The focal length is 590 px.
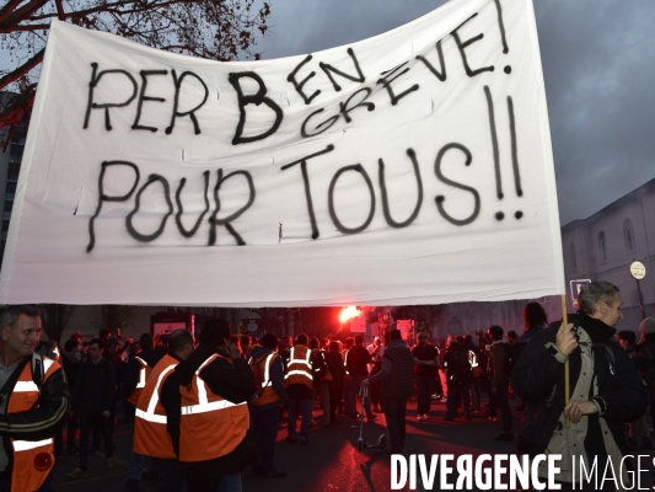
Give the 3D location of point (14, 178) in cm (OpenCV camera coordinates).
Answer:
(-3777, -808, 7255)

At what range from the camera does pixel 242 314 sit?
60.0 metres

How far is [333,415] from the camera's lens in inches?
556

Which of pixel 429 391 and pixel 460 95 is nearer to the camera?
pixel 460 95

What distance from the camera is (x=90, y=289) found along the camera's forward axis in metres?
3.21

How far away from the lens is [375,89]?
3516mm

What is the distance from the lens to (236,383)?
13.5ft

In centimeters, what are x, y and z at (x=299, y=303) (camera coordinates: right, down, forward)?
(-15, 30, 313)

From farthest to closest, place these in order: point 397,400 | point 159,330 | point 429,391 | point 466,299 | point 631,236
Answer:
1. point 631,236
2. point 159,330
3. point 429,391
4. point 397,400
5. point 466,299

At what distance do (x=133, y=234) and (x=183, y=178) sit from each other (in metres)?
0.43

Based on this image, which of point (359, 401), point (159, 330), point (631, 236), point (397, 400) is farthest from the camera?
point (631, 236)

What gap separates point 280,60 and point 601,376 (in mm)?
2626

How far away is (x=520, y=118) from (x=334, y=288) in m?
1.33

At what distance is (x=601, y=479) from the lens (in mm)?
3093

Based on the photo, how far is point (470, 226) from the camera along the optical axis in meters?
3.07

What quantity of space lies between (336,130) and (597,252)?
4233cm

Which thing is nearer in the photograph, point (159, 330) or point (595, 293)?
point (595, 293)

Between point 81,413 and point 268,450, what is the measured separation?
2924 mm

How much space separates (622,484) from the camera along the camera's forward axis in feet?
10.2

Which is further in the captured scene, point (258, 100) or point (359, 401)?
point (359, 401)

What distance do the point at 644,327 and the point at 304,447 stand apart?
19.4 ft

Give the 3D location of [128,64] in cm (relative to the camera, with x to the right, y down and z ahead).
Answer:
(-123, -112, 370)

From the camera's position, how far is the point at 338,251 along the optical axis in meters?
3.21
